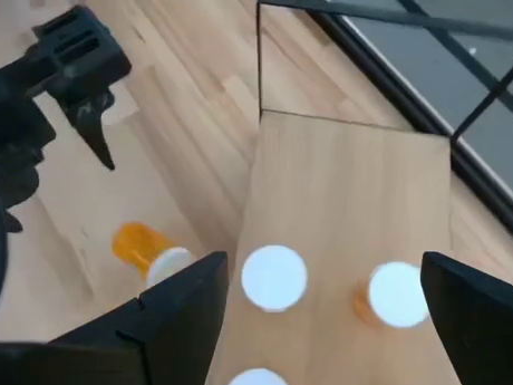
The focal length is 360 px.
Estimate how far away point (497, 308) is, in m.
0.072
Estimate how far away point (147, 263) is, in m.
0.341
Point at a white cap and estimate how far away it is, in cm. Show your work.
Location: (273, 273)
Endpoints: (251, 300), (297, 253)
Size in the image = sqrt((297 - 251)^2 + (300 - 253)^2) = 66 px
Physical size: about 4.3 cm
Depth = focal length * physical size / size in the image = 360 * 4.3 / 66 = 23.5 cm
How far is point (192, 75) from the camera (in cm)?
43.7
